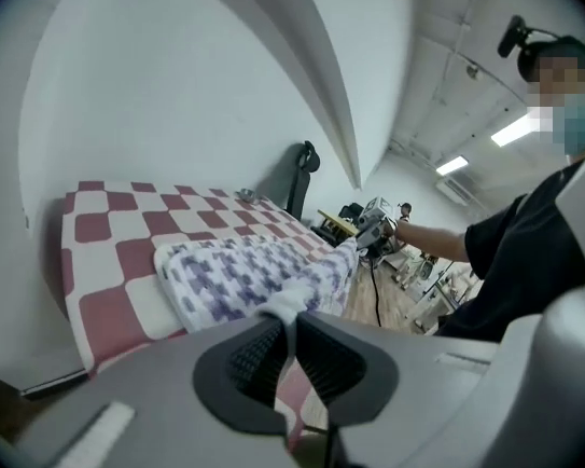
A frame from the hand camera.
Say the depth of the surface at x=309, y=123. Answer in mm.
approximately 893mm
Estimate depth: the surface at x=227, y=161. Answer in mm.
approximately 616mm
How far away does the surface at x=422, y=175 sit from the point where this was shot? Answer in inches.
approximately 144.5in
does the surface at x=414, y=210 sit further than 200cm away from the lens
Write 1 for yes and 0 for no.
1
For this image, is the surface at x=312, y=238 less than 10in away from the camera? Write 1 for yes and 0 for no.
0
